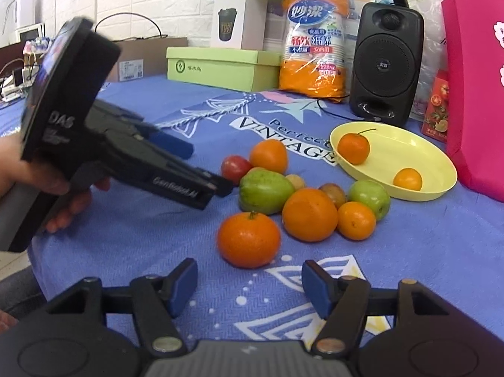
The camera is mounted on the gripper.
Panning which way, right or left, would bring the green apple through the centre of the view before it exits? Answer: right
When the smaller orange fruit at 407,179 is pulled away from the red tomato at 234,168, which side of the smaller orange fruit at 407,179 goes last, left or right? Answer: left
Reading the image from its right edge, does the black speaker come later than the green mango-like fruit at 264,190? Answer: no
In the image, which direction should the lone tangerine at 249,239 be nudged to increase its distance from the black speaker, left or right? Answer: left
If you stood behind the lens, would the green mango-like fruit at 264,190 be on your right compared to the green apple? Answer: no
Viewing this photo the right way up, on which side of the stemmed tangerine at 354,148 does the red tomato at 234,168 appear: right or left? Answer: left
